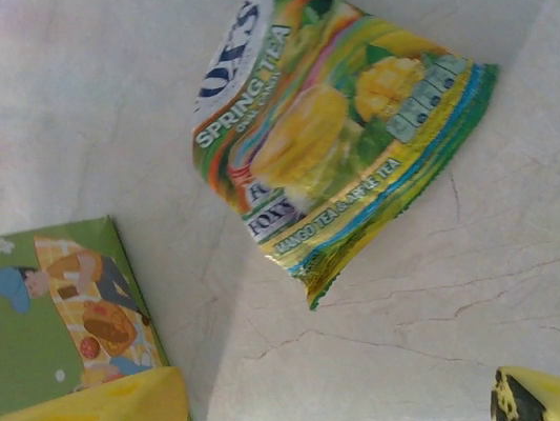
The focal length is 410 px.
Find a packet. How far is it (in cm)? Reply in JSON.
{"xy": [330, 115], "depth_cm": 17.5}
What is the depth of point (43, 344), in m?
0.258
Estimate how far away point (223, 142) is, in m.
0.202
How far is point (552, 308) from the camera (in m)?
0.177
